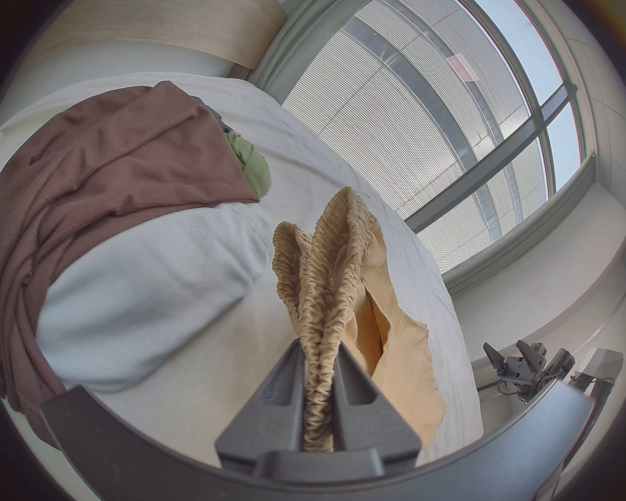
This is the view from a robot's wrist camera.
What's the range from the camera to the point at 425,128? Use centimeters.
88.2 cm
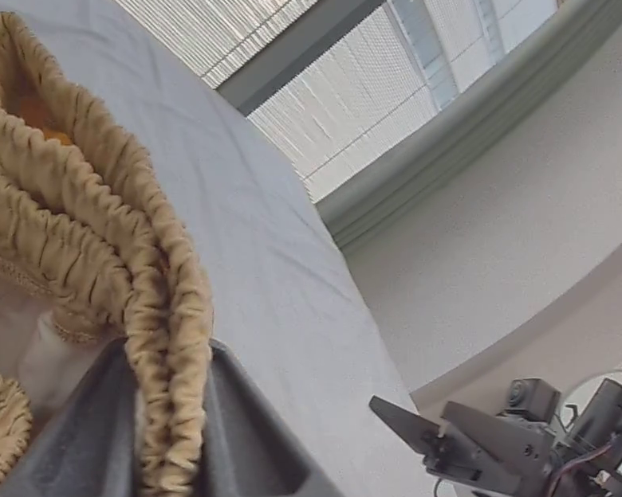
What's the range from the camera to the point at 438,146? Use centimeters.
189.6 cm
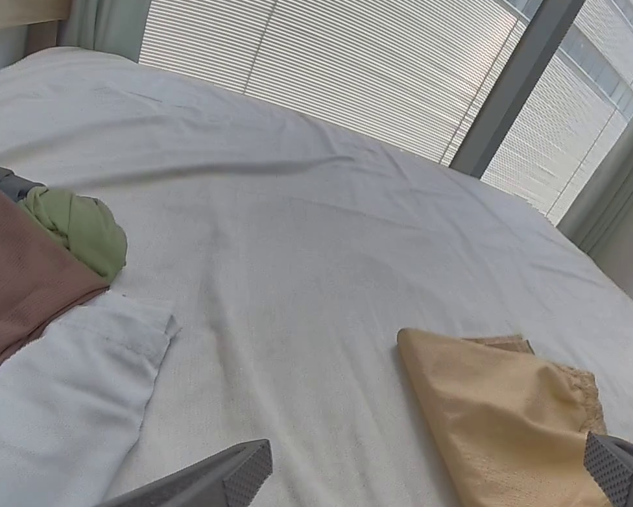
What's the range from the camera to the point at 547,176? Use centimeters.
138.9 cm
